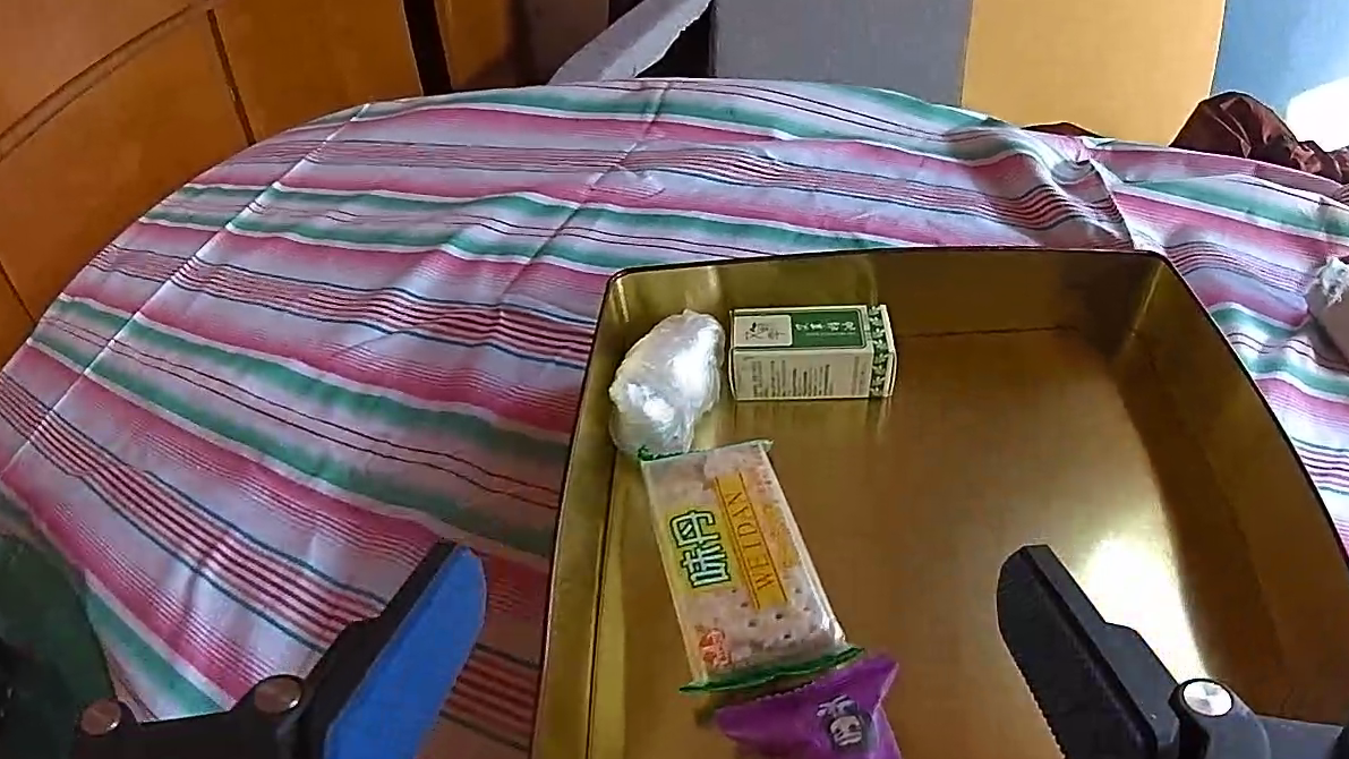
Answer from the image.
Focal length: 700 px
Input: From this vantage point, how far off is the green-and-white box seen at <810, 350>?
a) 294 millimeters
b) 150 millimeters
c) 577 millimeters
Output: a
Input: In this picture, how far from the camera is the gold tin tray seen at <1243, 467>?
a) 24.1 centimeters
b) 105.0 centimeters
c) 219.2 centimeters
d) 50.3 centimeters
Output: a
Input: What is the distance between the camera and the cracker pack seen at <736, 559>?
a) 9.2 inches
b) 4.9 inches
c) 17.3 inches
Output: a
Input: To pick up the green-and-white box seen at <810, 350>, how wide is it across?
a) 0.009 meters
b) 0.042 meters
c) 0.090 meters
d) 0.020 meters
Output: b
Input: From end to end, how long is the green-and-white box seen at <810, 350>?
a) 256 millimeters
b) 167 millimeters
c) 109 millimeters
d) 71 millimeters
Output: d
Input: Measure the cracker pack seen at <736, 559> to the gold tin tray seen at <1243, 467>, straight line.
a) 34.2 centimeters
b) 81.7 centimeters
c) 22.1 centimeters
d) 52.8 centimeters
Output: c
